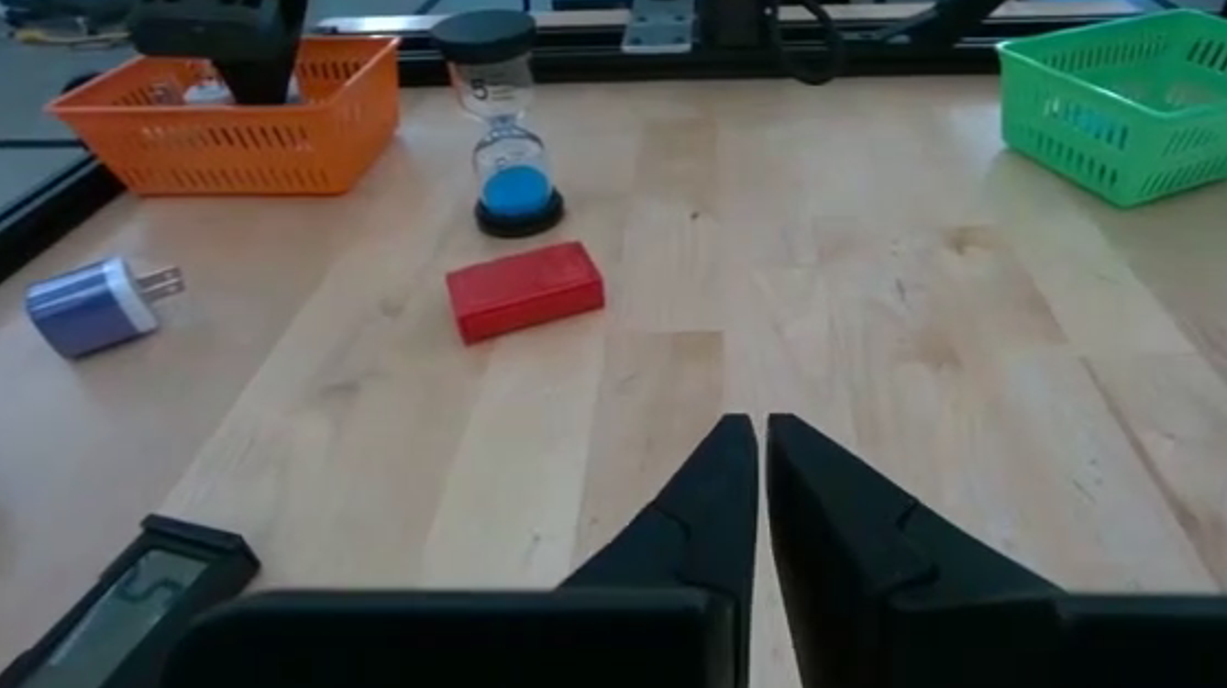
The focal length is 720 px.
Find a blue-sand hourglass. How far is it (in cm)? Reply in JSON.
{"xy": [502, 130], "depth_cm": 33.9}
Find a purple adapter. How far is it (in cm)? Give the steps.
Position in the image: (93, 304)
Edge pixels: (94, 265), (121, 342)
Apparent span = √((121 - 94)² + (342 - 265)²) = 82 px
Real span ≈ 3.3 cm
Distance = focal length × real span / apparent span = 720 × 3.3 / 82 = 29.0 cm
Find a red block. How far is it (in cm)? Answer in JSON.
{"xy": [528, 289], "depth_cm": 29.7}
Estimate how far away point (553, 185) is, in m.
0.37
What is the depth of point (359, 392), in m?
0.27
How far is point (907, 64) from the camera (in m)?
0.51
